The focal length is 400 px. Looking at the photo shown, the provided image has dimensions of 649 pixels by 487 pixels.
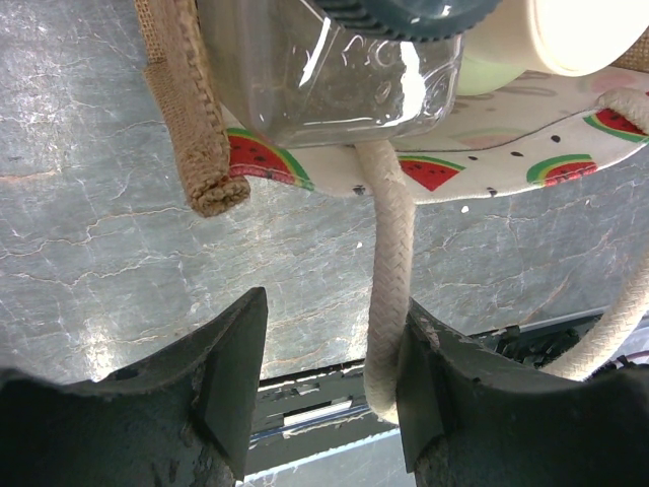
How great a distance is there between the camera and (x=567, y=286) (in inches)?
17.92

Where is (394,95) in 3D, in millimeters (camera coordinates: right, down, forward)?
(12, -28, 74)

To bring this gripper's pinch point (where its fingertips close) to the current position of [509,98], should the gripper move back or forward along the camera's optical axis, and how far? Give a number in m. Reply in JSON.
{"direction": "forward", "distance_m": 0.022}

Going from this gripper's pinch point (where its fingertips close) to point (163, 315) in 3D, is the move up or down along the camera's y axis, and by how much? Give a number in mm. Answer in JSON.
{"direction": "down", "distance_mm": 29}

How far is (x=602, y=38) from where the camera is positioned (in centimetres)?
9.3

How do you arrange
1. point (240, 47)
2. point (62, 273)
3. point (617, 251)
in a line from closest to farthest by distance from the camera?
1. point (240, 47)
2. point (62, 273)
3. point (617, 251)

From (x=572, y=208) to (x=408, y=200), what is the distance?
14.24 inches

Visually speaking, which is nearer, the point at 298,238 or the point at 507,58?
the point at 507,58

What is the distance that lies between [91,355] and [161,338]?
0.143 ft

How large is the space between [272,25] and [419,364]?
7.7 cm

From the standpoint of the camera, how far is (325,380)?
1.191ft

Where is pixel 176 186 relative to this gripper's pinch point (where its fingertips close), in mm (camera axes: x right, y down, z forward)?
(-86, -52, 78)

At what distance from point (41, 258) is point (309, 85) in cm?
22.0

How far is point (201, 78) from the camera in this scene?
0.069 metres

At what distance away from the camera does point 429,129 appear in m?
0.083

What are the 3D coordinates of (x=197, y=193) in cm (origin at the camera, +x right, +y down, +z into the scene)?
(-2.6, -1.0, 7.6)

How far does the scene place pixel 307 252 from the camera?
28.6 cm

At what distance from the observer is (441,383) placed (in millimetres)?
77

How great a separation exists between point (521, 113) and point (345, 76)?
0.123 meters

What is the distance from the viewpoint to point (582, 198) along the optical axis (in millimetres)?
385

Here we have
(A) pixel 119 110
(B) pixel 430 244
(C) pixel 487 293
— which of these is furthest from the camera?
(C) pixel 487 293

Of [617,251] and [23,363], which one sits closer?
[23,363]

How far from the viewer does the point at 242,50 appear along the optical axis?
0.210 ft

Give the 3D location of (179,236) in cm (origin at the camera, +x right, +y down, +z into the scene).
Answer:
(-9.3, -0.4, 24.3)

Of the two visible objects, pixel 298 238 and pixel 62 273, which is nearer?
pixel 62 273

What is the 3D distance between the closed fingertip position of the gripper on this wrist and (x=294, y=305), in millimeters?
161

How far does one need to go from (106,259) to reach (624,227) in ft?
1.670
